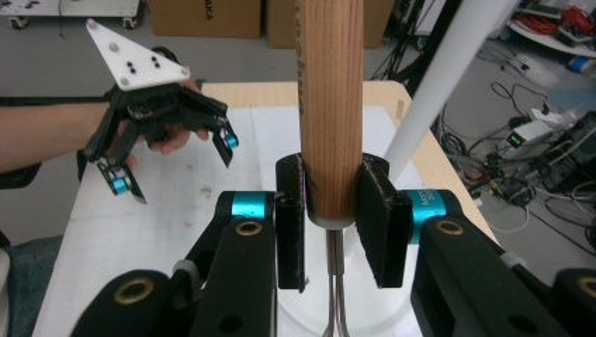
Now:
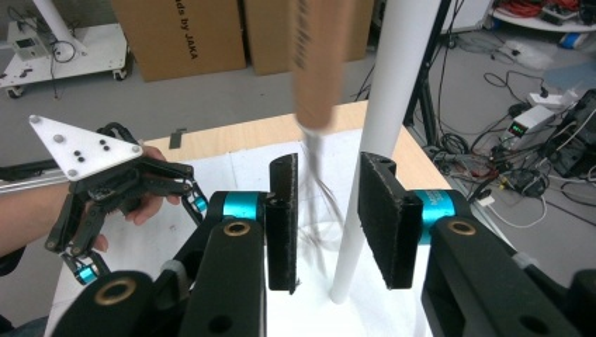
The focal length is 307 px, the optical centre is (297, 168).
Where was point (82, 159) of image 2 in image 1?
[133, 70]
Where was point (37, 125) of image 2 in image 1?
[93, 31]
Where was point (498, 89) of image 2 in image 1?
[502, 99]
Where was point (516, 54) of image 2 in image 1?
[525, 68]
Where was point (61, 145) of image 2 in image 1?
[115, 54]
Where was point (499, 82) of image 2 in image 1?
[505, 93]
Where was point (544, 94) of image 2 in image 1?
[545, 111]
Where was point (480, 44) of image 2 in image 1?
[492, 53]
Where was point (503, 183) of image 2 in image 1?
[493, 188]
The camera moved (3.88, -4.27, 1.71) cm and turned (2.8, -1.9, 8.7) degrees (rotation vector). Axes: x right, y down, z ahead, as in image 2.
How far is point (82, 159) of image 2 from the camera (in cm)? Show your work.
Match in image 1: (133, 70)
Lens distortion: small
With the camera's turn undone = (133, 70) rotated by (-2.8, 1.9, -8.7) degrees = (136, 112)
Shift in x = 136 - 82 = 54 px
Pixels from centre = 136 - 297 = -161 px
Depth = (focal length × move right - pixels from centre × move ahead) / shift = (307 × 3.88 - (-161) × 1.71) / 54 = (1191.16 - (-275.31)) / 54 = 1466.47 / 54 = 27.2 cm
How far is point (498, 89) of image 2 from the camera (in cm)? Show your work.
Match in image 1: (502, 99)
Lens distortion: small
With the camera's turn undone = (502, 99) rotated by (-2.8, 1.9, -8.7) degrees = (502, 82)
Shift in y = 82 - 89 = -7 px, too small to triangulate
Estimated depth ≈ 174.5 cm
